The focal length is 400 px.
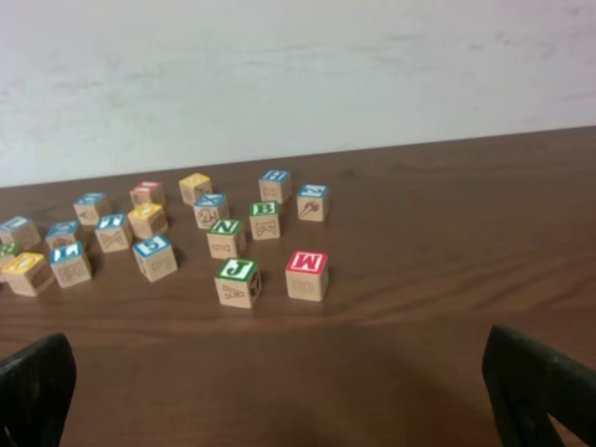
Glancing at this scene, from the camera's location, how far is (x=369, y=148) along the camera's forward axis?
2.018ft

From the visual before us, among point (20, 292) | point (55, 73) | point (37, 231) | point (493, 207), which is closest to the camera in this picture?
point (20, 292)

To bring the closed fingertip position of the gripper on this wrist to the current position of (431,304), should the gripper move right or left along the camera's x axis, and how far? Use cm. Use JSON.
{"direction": "right", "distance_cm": 11.4}

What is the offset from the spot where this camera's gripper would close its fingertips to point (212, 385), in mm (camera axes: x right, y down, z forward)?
(-54, 80, 186)

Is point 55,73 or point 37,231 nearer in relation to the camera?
point 37,231

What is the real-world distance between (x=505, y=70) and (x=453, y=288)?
0.379 meters

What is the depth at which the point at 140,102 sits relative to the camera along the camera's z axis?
0.557 meters

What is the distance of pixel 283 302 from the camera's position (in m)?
0.347

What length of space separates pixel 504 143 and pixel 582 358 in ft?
1.258

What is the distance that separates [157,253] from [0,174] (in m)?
0.414

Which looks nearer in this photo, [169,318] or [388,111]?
[169,318]

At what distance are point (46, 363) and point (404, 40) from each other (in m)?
0.566

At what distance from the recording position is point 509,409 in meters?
0.089

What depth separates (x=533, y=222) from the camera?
0.419 meters

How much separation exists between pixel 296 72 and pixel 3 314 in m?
0.444

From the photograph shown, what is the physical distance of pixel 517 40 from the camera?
0.549 m

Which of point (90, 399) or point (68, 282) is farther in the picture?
point (68, 282)

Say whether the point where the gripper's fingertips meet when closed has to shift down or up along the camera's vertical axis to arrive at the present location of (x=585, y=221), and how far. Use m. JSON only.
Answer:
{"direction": "up", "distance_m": 0.036}

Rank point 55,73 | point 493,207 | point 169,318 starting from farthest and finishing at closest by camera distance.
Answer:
point 55,73, point 493,207, point 169,318

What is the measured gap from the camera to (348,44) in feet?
1.757

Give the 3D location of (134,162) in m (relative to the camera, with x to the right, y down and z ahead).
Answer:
(-0.251, -0.094, 0.602)

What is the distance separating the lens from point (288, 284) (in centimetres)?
34.4

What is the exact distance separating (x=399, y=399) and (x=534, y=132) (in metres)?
0.515

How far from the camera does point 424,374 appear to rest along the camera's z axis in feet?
0.911

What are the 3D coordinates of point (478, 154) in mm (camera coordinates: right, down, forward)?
(245, -94, 564)

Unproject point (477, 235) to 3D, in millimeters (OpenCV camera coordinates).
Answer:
(176, 12, 408)

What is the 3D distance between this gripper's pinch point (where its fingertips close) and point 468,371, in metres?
0.229
